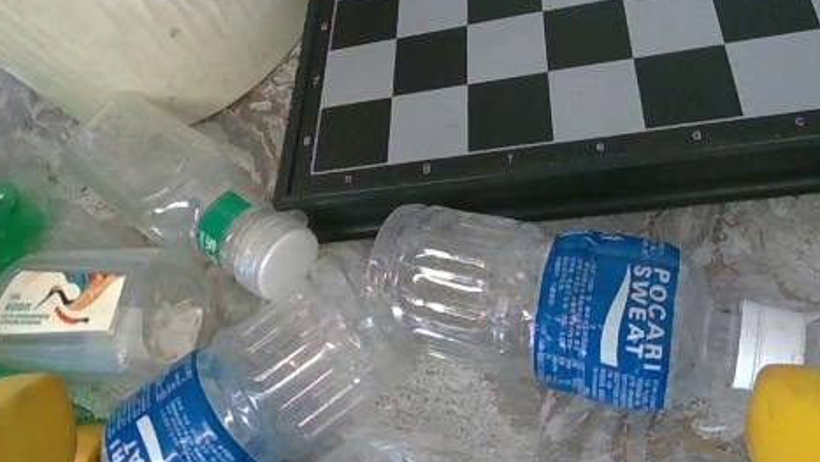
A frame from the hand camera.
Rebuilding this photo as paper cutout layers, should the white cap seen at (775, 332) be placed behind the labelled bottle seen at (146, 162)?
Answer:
No
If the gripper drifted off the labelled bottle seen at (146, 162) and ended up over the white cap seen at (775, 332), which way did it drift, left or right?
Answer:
Right
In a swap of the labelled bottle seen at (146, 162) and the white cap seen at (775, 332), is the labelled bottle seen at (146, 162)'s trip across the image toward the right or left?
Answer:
Right
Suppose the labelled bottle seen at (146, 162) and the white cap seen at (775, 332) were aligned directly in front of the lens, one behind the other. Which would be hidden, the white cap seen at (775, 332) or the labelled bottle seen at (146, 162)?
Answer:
The labelled bottle
